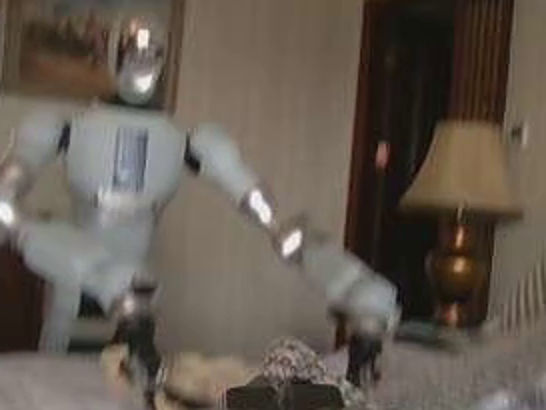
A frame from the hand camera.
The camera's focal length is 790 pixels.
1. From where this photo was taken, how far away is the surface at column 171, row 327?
Roughly 3.858 m.
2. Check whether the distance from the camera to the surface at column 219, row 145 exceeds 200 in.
No.
